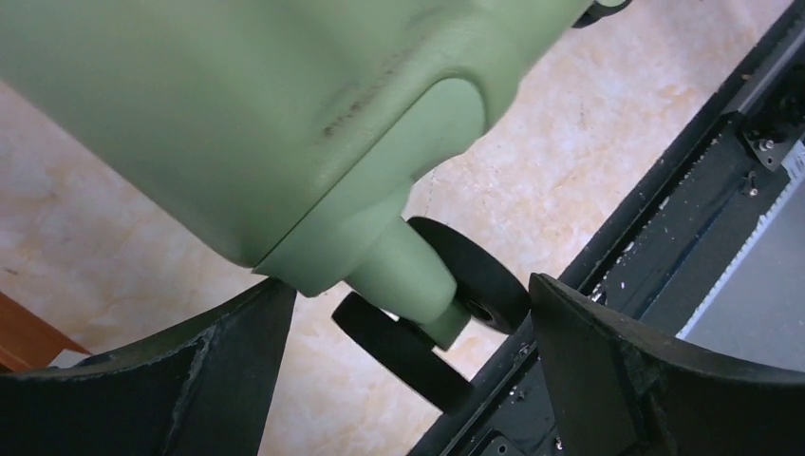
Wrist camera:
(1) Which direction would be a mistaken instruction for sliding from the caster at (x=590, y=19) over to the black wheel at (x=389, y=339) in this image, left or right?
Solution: right
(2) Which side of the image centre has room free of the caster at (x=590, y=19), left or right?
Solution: left
